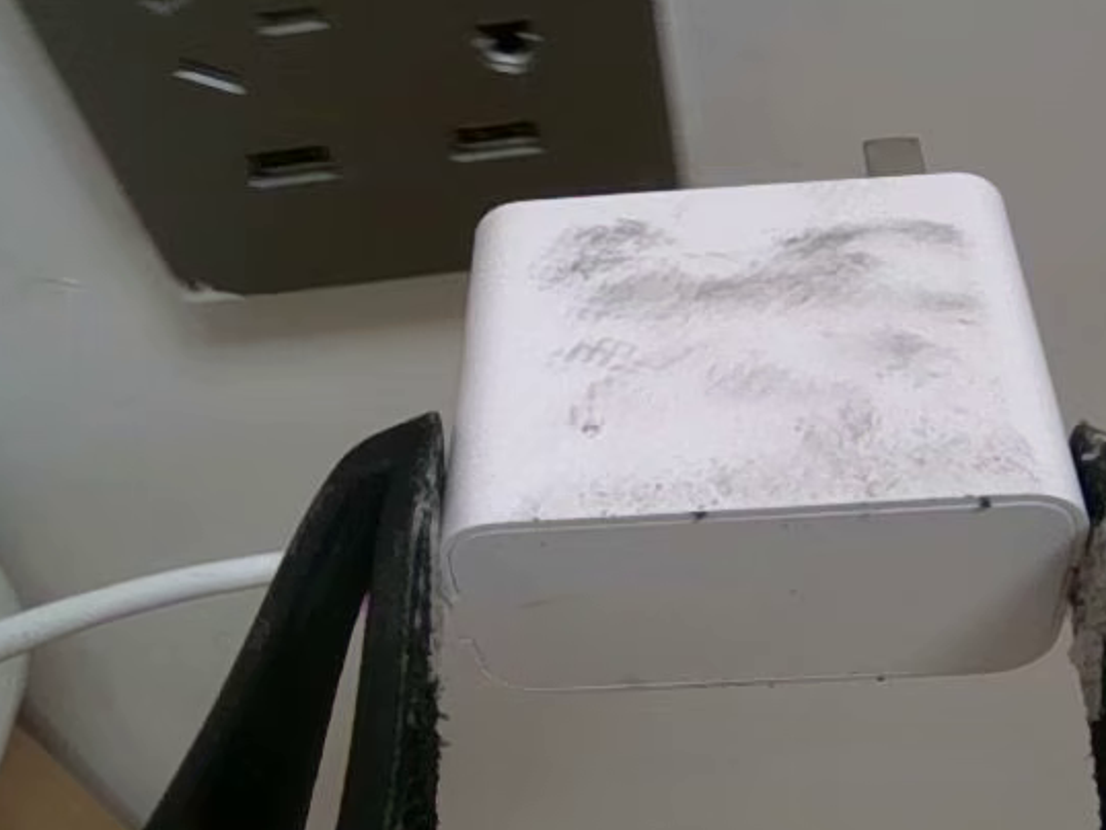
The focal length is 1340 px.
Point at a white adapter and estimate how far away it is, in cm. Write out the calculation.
Pixel: (763, 489)
Edge pixels: (456, 446), (1059, 418)
Size in pixels = sqrt((1059 - 456)^2 + (446 - 418)^2) = 604 px
True size ≈ 5.5 cm
Depth = focal length * true size / size in pixels = 1340 * 5.5 / 604 = 12.2 cm
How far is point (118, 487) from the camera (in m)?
0.25
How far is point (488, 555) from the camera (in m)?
0.12
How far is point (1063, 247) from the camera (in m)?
0.21
